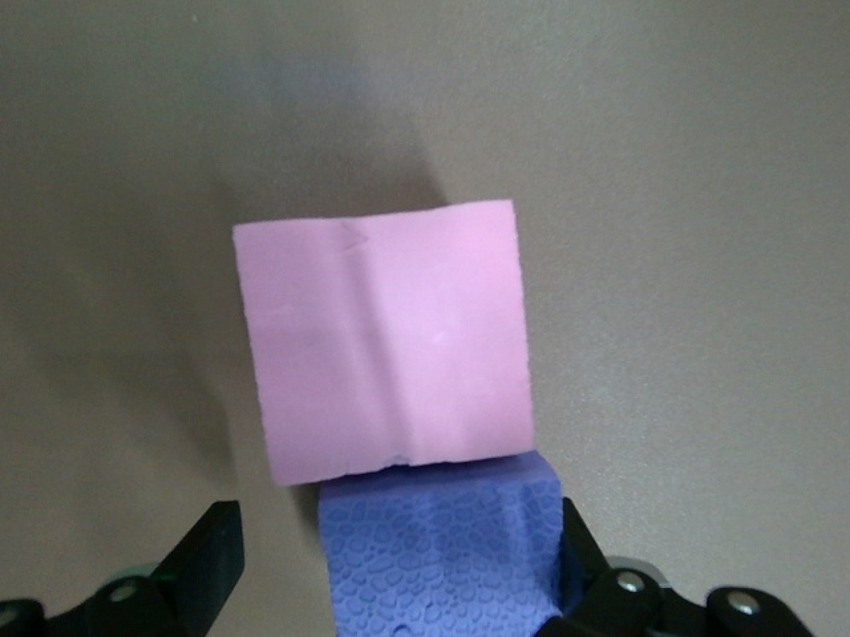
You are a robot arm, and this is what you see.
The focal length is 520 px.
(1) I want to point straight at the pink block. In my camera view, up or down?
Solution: Up.
